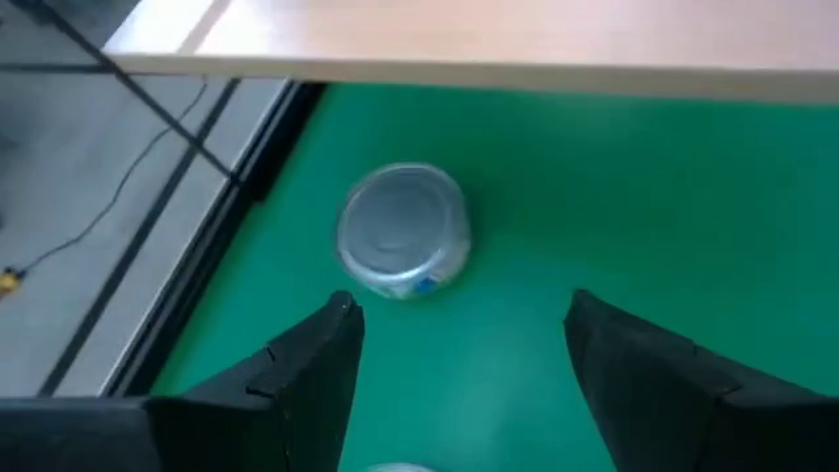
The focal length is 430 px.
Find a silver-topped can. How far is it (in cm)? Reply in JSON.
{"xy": [403, 247], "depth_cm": 25.9}
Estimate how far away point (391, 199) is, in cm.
27.7
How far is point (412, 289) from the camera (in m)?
0.258
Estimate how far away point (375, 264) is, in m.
0.259
